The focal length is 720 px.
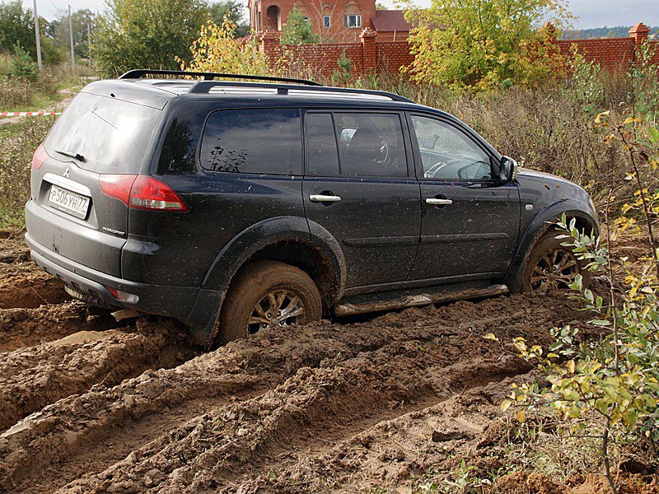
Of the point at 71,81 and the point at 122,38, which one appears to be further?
the point at 71,81

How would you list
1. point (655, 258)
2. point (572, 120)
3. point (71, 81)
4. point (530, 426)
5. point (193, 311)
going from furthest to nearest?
point (71, 81) → point (572, 120) → point (193, 311) → point (530, 426) → point (655, 258)

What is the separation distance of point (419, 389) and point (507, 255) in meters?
2.22

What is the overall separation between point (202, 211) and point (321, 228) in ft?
3.27

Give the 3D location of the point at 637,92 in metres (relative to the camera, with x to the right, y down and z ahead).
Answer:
(7.19, -3.60, 16.72)

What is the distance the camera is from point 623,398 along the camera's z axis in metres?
2.80

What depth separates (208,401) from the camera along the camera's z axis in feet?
14.5

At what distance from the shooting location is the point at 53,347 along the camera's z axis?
4766 millimetres

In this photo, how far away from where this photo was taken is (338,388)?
4.62 m

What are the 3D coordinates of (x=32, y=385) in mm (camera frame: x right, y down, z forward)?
(-1775, 829, 4285)

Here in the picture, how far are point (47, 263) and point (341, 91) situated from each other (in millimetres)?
2708

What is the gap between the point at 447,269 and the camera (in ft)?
20.6

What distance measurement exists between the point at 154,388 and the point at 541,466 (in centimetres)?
226

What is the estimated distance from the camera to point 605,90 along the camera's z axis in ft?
55.7

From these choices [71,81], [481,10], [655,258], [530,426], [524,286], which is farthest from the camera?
[71,81]

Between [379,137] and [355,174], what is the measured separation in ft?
1.45

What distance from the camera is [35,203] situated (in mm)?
5516

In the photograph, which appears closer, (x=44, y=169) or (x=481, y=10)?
(x=44, y=169)

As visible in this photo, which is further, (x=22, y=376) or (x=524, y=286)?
(x=524, y=286)

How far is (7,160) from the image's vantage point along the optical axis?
934 centimetres

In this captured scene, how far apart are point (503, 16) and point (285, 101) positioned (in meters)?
17.4

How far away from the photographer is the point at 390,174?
19.2 feet

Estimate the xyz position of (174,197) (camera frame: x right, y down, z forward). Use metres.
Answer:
(-1.01, -0.32, 4.64)
